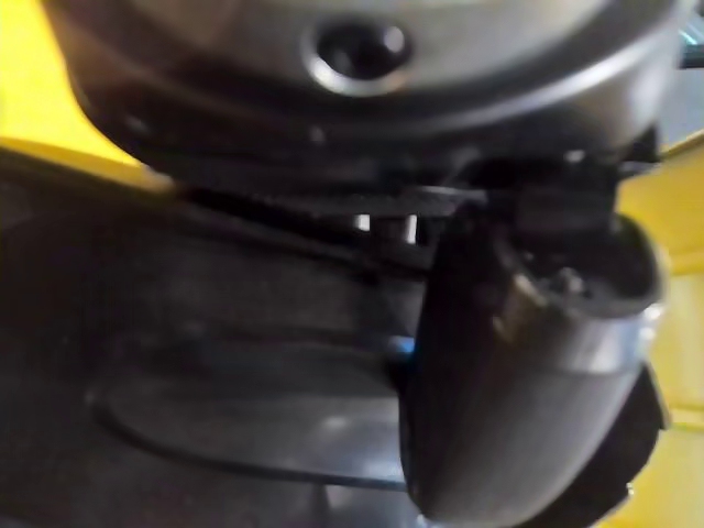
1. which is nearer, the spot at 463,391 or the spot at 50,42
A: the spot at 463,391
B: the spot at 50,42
A
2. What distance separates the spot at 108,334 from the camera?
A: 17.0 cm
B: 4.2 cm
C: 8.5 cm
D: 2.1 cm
C
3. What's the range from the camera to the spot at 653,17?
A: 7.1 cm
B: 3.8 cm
B
